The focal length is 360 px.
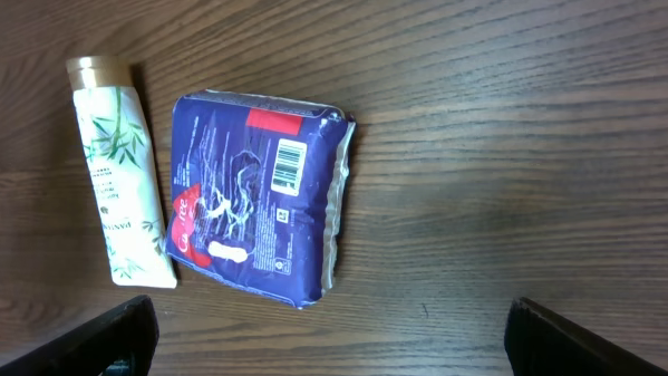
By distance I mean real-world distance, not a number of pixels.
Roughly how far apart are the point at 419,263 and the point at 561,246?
3.48 inches

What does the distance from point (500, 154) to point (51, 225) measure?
47.4 cm

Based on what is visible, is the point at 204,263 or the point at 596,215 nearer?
the point at 596,215

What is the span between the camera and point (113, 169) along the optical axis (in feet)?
1.033

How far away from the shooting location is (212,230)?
0.806 feet

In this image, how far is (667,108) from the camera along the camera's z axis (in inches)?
7.80

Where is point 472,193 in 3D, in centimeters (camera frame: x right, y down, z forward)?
(9.1, 0.4, 24.0)

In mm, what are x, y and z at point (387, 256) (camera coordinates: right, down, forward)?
(39, 50, 266)

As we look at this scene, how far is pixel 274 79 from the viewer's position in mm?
283

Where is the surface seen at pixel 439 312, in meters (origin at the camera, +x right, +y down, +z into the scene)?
(0.075, 0.088, 0.257)

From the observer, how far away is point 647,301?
0.212m

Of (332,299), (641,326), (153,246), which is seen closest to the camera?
(641,326)

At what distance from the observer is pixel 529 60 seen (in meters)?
0.219

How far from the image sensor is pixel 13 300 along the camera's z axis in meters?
0.459

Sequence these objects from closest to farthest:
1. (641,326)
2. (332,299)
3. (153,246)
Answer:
(641,326), (332,299), (153,246)

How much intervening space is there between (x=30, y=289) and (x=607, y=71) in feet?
2.018

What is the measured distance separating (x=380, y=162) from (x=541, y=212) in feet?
0.351

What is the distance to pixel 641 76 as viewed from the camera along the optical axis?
20.0cm

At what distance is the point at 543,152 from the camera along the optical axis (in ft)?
0.728

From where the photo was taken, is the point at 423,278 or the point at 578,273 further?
the point at 423,278

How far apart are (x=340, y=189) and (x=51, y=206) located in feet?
1.199

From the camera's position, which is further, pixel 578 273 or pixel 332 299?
pixel 332 299

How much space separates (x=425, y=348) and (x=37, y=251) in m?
0.456
